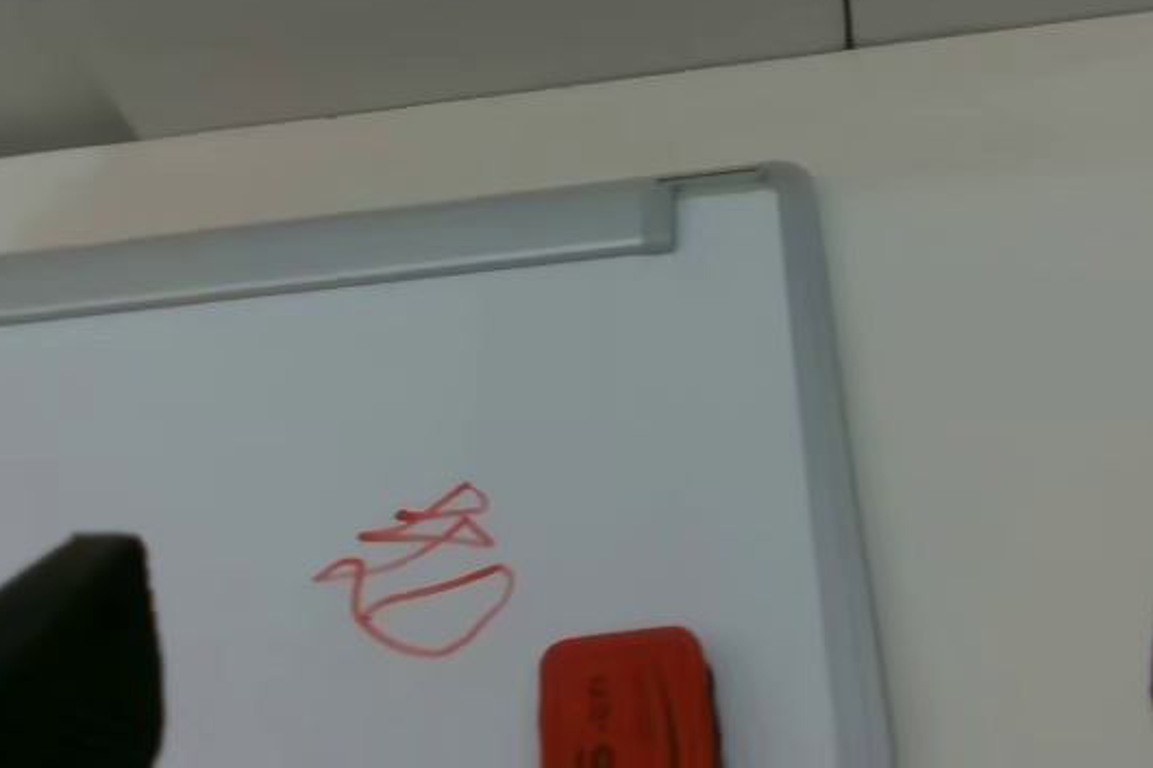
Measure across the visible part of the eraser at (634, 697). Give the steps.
Real size: about 5.7 cm
Edge pixels: (540, 697), (712, 697)
Size in pixels = 712 - 540 = 172 px
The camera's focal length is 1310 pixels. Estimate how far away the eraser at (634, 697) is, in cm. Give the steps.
Depth = focal length * real size / size in pixels = 1310 * 5.7 / 172 = 43.4 cm
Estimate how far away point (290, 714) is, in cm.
47.7
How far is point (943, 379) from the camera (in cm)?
52.9
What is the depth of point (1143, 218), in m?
0.570
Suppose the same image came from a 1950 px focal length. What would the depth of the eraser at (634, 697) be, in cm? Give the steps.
Depth = focal length * real size / size in pixels = 1950 * 5.7 / 172 = 64.6 cm
